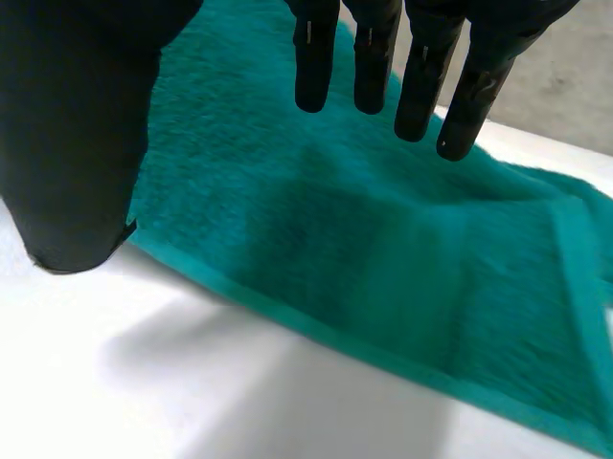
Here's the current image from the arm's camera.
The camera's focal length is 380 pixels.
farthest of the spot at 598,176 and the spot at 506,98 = spot at 506,98
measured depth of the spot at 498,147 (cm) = 45.3
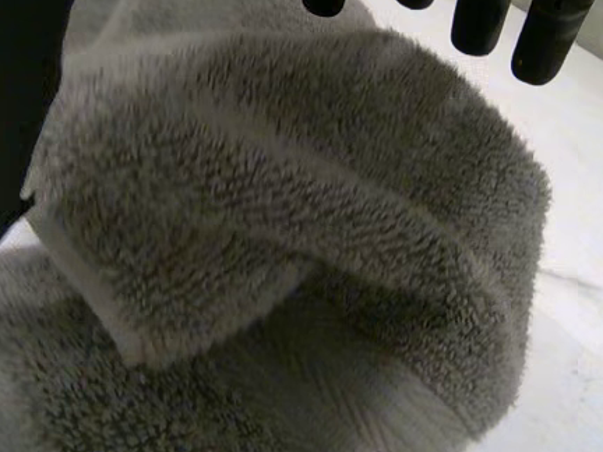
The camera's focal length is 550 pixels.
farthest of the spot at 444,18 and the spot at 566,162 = spot at 444,18
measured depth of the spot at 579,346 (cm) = 24.0
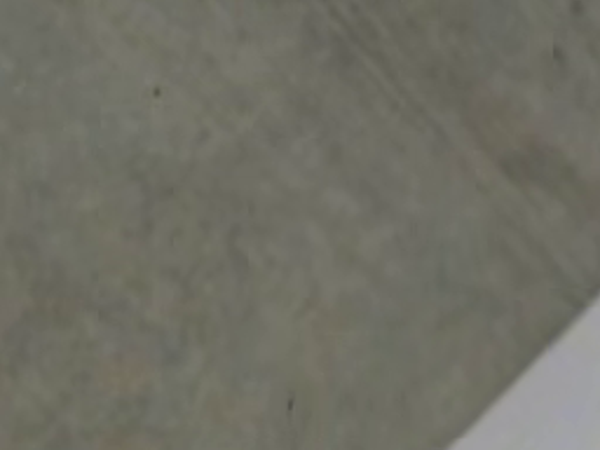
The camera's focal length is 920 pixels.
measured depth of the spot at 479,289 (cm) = 65.8
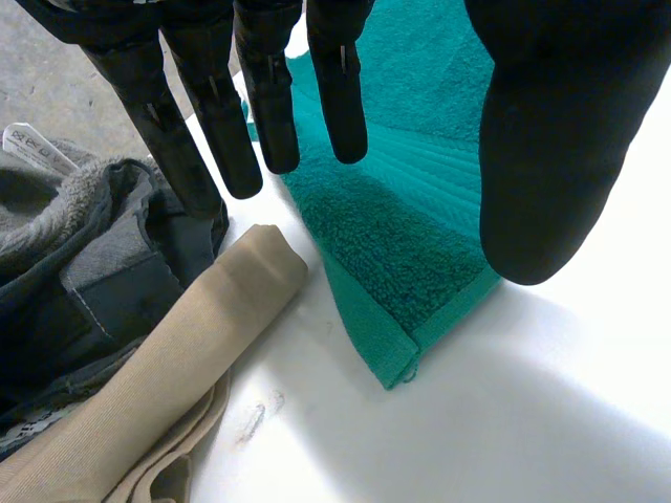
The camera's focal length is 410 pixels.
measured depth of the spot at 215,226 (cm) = 25.8
